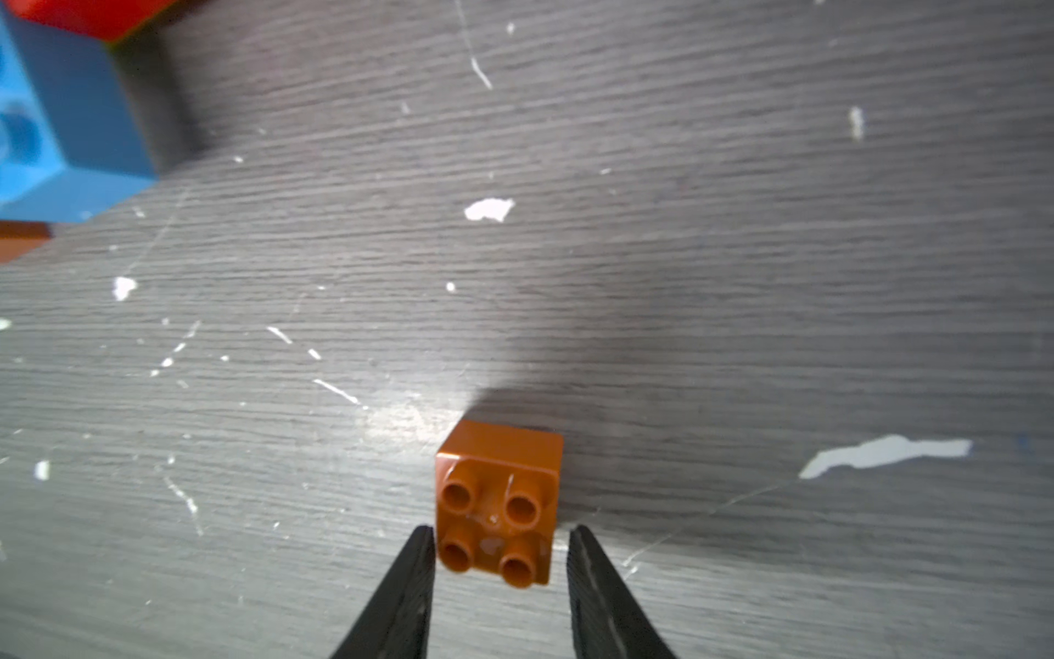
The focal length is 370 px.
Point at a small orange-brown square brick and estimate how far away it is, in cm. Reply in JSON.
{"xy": [495, 463], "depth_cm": 9.0}
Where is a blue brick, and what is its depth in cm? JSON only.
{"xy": [74, 161], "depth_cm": 8.4}
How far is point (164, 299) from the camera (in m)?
0.13
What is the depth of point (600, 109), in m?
0.09
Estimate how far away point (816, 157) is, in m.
0.08
